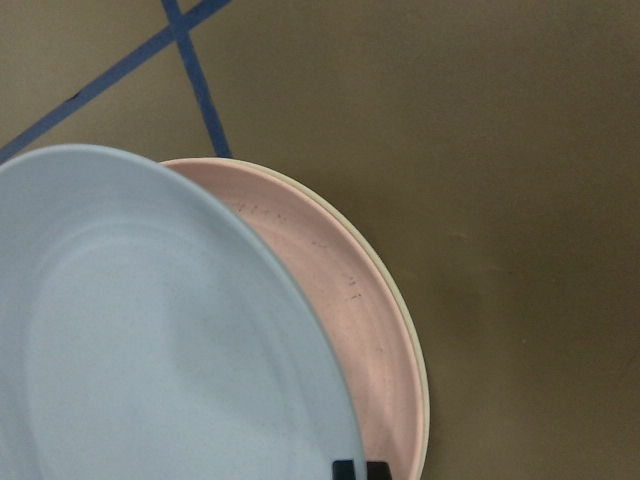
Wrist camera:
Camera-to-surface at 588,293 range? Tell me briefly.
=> 194 mm, roughly.
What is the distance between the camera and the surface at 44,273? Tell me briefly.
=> Around 204 mm.
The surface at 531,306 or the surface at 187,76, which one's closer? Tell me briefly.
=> Looks like the surface at 531,306.
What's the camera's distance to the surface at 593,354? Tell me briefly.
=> About 196 mm.
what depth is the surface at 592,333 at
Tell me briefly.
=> 195 mm, roughly.
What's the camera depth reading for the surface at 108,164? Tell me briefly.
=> About 179 mm.
